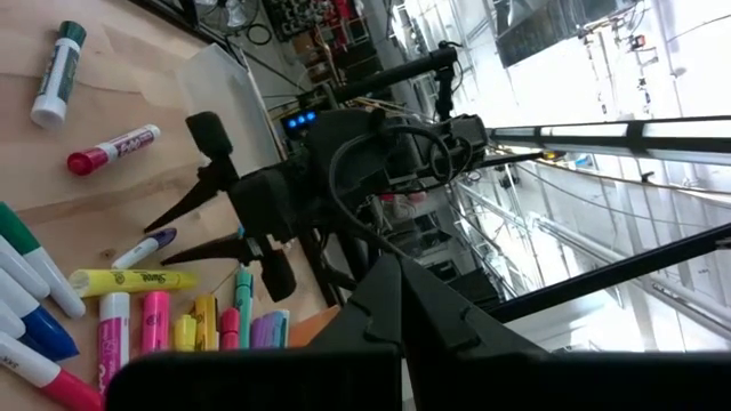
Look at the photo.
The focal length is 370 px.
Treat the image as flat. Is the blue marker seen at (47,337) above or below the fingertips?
Below
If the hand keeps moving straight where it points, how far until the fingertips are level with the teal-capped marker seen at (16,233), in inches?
~4.0 inches
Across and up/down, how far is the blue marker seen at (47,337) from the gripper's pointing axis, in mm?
Left 196 millimeters, down 87 millimeters
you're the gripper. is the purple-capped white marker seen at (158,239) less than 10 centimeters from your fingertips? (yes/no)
No
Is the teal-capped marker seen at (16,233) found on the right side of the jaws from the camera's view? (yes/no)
No
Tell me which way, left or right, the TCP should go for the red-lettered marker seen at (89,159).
Left
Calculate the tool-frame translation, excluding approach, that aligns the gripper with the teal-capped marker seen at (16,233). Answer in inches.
Left 8.7 inches, down 1.3 inches
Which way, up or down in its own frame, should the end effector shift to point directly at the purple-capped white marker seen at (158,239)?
Down
